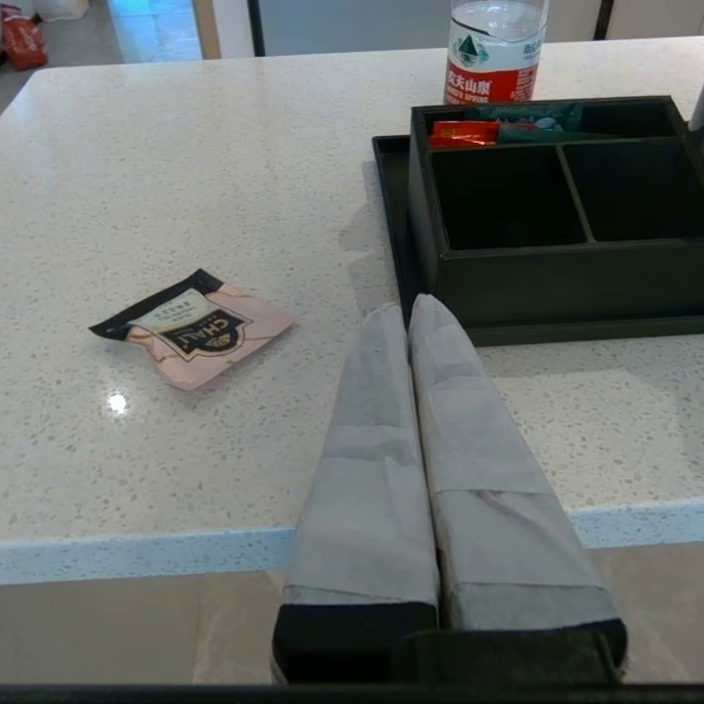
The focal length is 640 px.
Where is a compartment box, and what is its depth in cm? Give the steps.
Location: (570, 231)
Opposite edges: (571, 141), (578, 317)
Apparent size = sqrt((578 - 571)**2 + (317 - 141)**2) = 176 px
Real size ~ 10.7 cm
Depth = focal length * real size / apparent size = 640 * 10.7 / 176 = 38.9 cm
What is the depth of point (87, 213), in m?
0.492
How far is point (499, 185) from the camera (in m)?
0.387
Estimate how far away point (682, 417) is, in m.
0.335
